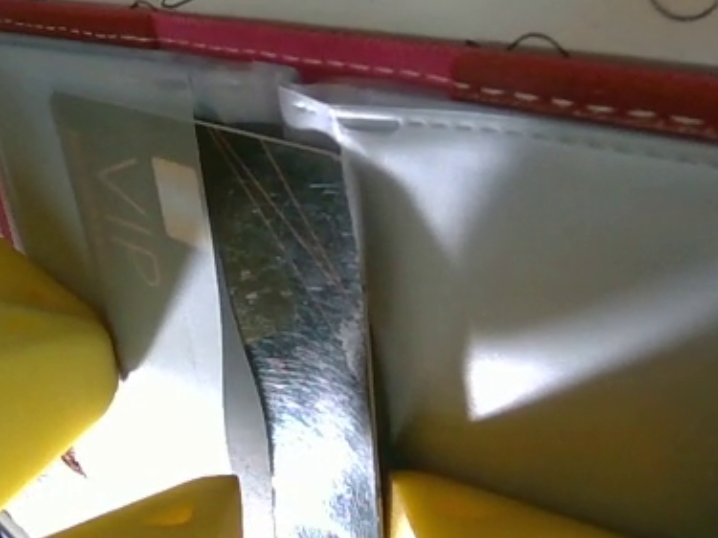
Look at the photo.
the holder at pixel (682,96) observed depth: 0.056 m
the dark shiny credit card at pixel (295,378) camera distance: 0.094 m
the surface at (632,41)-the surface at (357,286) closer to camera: the surface at (632,41)
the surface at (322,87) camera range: 0.075 m
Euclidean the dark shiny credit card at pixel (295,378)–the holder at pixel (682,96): 0.056 m
